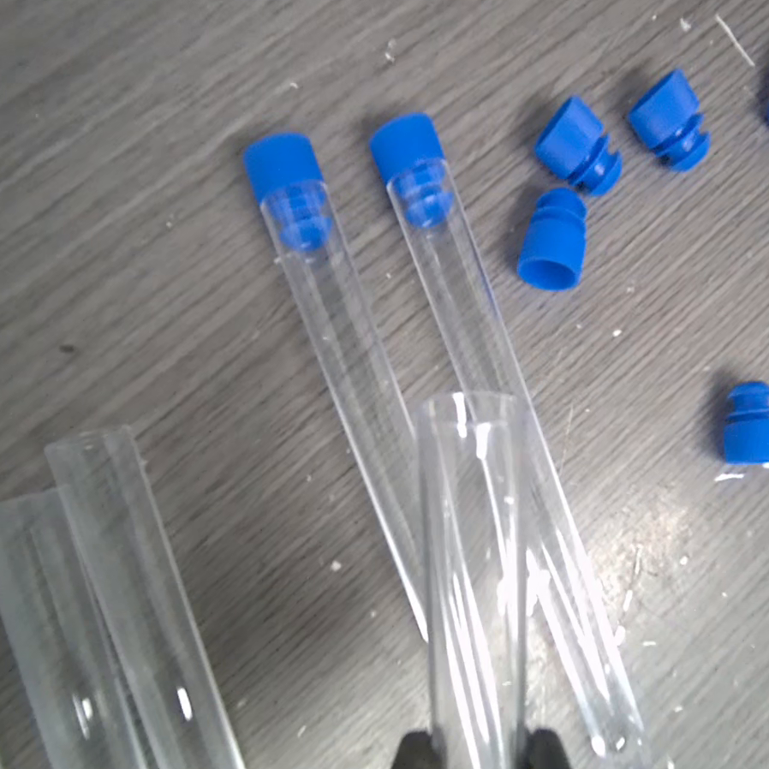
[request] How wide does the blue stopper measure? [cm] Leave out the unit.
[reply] 1.5
